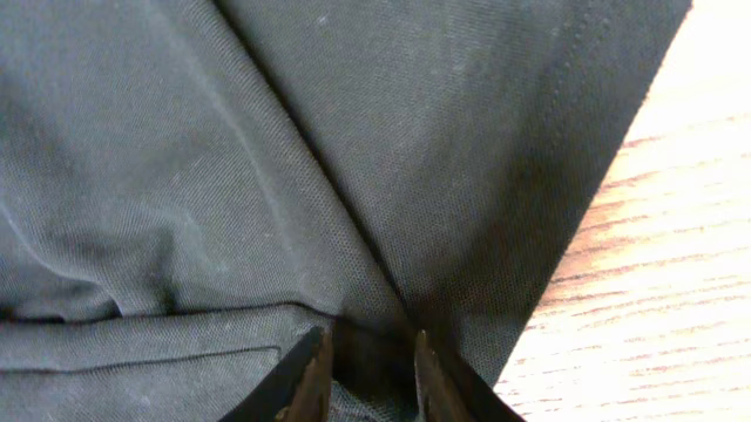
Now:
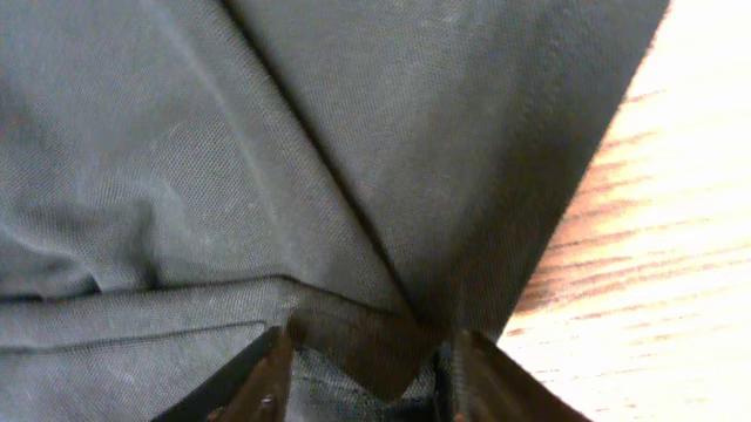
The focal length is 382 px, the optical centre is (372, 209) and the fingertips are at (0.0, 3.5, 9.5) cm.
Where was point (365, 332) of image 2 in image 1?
[378, 359]
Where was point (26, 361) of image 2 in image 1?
[48, 382]
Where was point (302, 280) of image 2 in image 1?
[315, 308]
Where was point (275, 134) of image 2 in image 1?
[294, 172]
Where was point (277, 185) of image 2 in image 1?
[295, 219]
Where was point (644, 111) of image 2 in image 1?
[642, 156]
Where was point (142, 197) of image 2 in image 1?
[163, 226]
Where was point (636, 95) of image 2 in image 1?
[633, 140]
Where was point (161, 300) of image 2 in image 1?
[179, 325]
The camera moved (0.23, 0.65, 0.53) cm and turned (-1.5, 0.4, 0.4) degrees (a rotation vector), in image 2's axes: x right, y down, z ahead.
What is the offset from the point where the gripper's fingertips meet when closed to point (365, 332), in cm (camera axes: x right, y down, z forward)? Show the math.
In image 1: (378, 359)
Lens distortion: small
Corrected for the turn = (378, 359) rotated by (1.5, -0.4, -0.4) degrees = (376, 348)
Shift in y = 348 - 332 = 16 px
Pixels from centre = 348 - 209 = 139 px
Depth = (focal length * move down - pixels from centre * move ahead) / shift = (382 * 0.65 - 139 * 0.53) / 16 = (248.3 - 73.67) / 16 = 174.63 / 16 = 10.9 cm
Right of the camera = (x - centre x) * depth / focal length = (365 - 372) * 10.9 / 382 = -0.2 cm
Down from the camera = (y - centre y) * depth / focal length = (332 - 209) * 10.9 / 382 = 3.5 cm
From the fingertips = (right, down, depth) - fingertips = (-0.2, 3.5, 10.9) - (0.0, 3.5, 9.5) = (-0.2, 0.0, 1.4) cm
If I closed now, would that point be between the fingertips? maybe
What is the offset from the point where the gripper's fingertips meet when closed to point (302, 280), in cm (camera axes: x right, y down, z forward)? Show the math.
In image 1: (315, 308)
Lens distortion: small
Corrected for the turn = (315, 308) rotated by (1.5, -0.4, -0.4) degrees = (313, 298)
Shift in y = 298 - 280 = 18 px
Pixels from centre = 298 - 209 = 89 px
Depth = (focal length * move down - pixels from centre * move ahead) / shift = (382 * 0.65 - 89 * 0.53) / 18 = (248.3 - 47.17) / 18 = 201.13 / 18 = 11.2 cm
Right of the camera = (x - centre x) * depth / focal length = (302 - 372) * 11.2 / 382 = -2.1 cm
Down from the camera = (y - centre y) * depth / focal length = (280 - 209) * 11.2 / 382 = 2.1 cm
From the fingertips = (right, down, depth) - fingertips = (-2.1, 2.1, 11.2) - (0.0, 3.5, 9.5) = (-2.1, -1.4, 1.7) cm
If I closed now, would that point be between the fingertips? no
